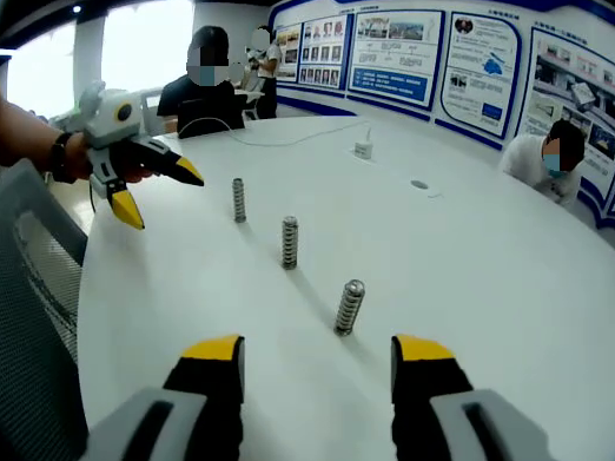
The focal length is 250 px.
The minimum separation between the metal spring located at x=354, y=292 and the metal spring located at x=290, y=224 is 80 mm.
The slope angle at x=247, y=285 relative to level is 0°.
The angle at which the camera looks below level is 35°.
